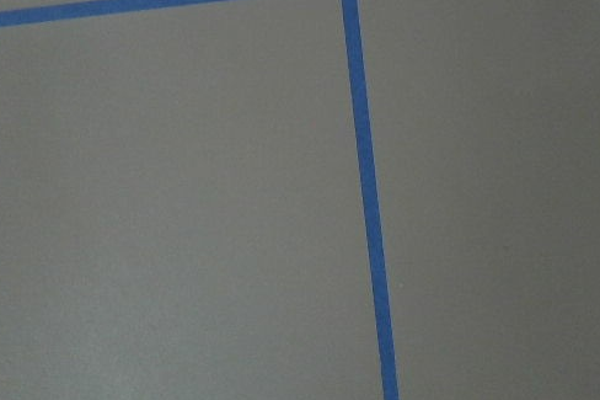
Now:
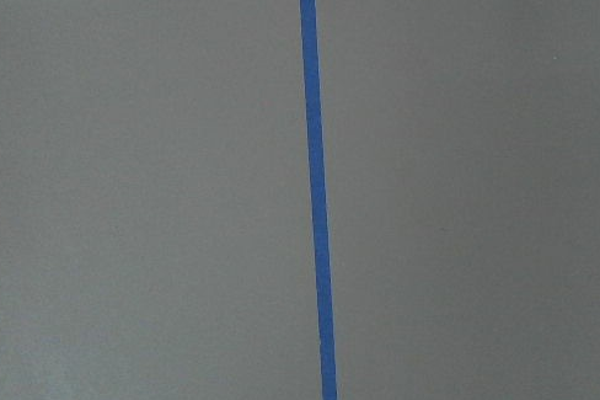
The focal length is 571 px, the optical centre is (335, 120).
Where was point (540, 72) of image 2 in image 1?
out of view
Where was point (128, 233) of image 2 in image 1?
[185, 259]
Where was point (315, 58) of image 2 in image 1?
[361, 76]
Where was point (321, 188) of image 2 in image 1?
[374, 209]
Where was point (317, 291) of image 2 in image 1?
[376, 312]
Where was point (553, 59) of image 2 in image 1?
out of view
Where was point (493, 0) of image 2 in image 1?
[549, 3]
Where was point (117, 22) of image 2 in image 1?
[162, 52]
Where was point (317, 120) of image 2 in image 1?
[367, 139]
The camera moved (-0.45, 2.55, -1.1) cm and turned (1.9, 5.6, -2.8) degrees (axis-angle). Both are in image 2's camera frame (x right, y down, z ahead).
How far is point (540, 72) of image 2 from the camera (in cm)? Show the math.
Match in image 1: out of view, so can't triangulate
Depth ~ 39.2 cm
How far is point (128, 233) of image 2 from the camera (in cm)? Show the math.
Match in image 1: (185, 259)
Lens distortion: small
With the camera's turn undone = (185, 259) rotated by (-1.9, -5.6, 2.8) degrees = (115, 275)
Parallax in y = 275 - 233 = 42 px
Pixels from centre = 275 - 120 = 155 px
Depth = (focal length * move down - pixels from centre * move ahead) / parallax = (571 * 2.55 - 155 * (-1.1)) / 42 = (1456.05 - (-170.5)) / 42 = 1626.55 / 42 = 38.7 cm
